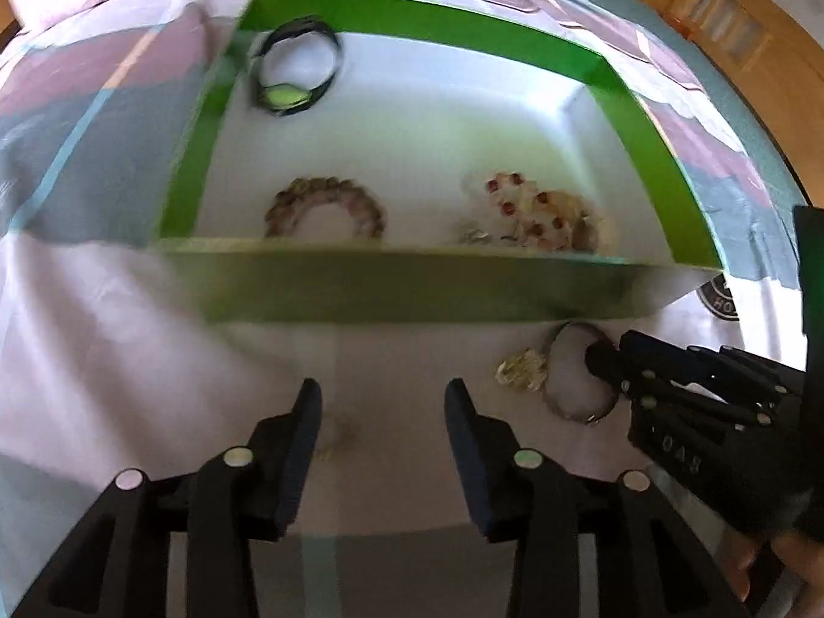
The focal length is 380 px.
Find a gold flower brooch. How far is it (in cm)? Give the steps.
Position in the image: (521, 368)
Edges: (518, 390), (523, 350)
Apparent span = sqrt((523 - 518)^2 + (390 - 350)^2) = 40 px
Actual span: about 2.0 cm
Distance from the camera = focal length * actual span / apparent span = 380 * 2.0 / 40 = 19.0 cm
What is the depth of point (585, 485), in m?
0.066
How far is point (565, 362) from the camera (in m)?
0.186
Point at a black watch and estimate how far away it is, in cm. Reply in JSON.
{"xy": [295, 68], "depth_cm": 23.9}
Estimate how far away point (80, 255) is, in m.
0.161
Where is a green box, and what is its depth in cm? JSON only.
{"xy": [417, 289], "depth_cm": 14.1}
